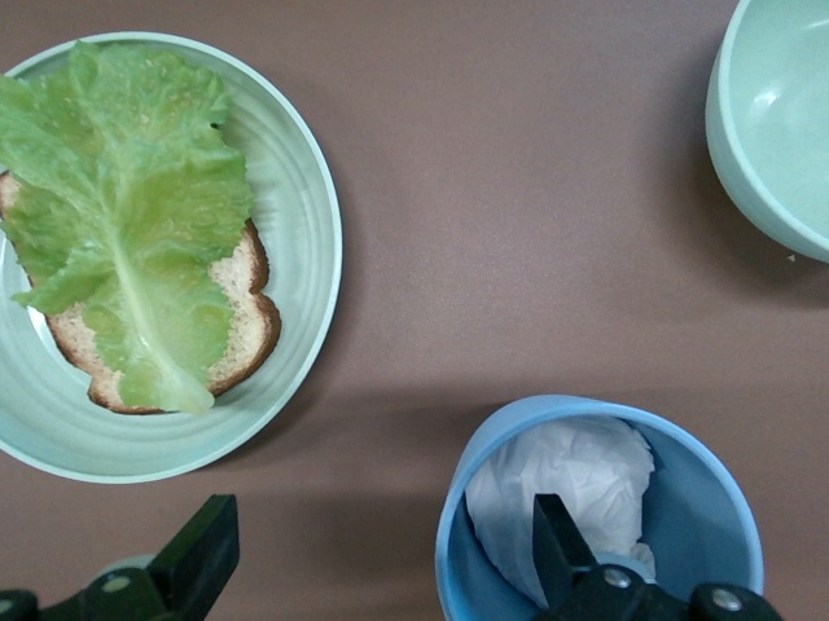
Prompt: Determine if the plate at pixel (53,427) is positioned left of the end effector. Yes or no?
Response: Yes.

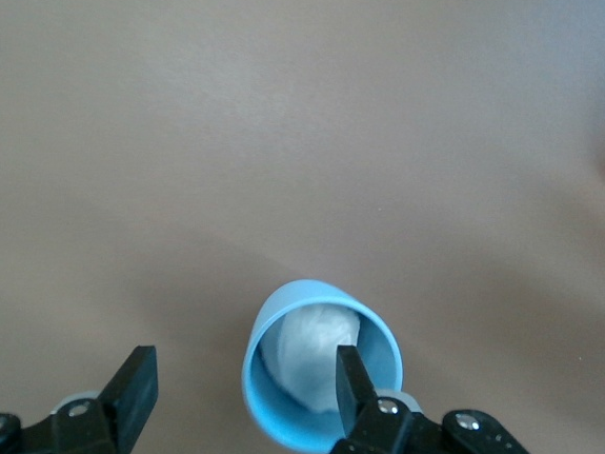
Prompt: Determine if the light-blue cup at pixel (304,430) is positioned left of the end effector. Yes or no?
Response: No.

